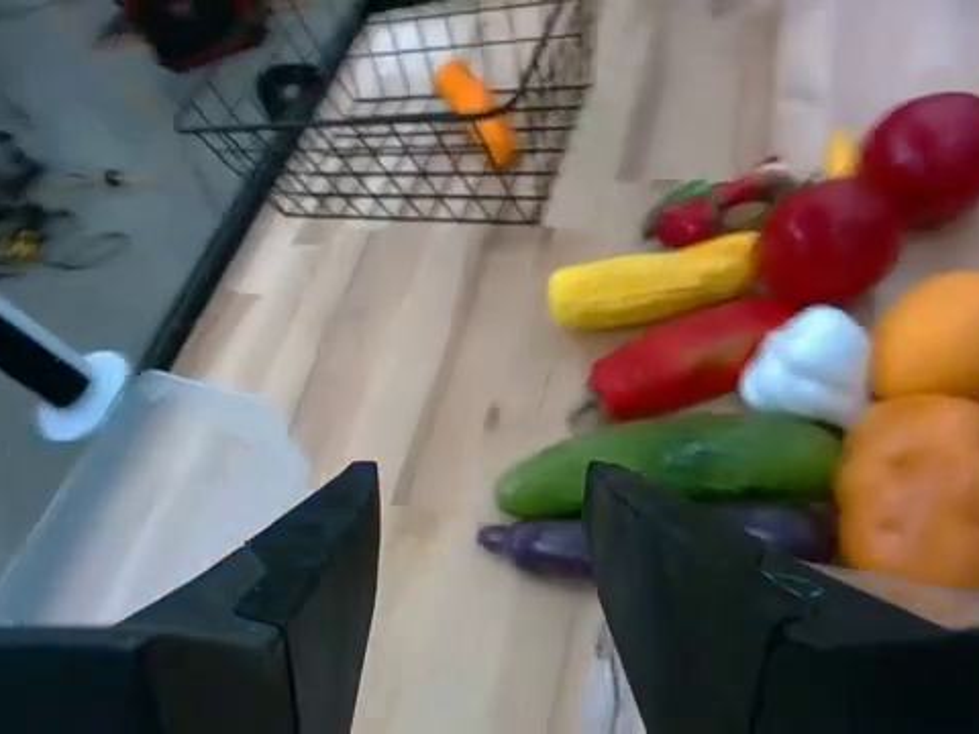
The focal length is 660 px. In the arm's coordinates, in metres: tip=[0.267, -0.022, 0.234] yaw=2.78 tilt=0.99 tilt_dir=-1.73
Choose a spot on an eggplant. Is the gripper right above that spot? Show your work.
Eggplant: at (543, 543)
Spot straight below the gripper: (603, 711)
Error right in the image ~ -0.016 m
Error up in the image ~ 0.072 m
Image right, in the arm's axes = (cos(yaw), sin(yaw)) = (cos(2.78), sin(2.78)) = (-0.935, 0.354)
Image up, in the arm's axes = (-sin(yaw), cos(yaw)) = (-0.354, -0.935)
Move = error right * image right + error up * image up = -0.016 * (-0.935, 0.354) + 0.072 * (-0.354, -0.935) = (-0.011, -0.073) m
New position = tip + move = (0.267, -0.022) + (-0.011, -0.073) = (0.256, -0.095) m
Distance to move = sqrt((-0.011)**2 + (-0.073)**2) = 0.074 m
Lined up (within 0.02 m)? 0.074 >= 0.02, so no
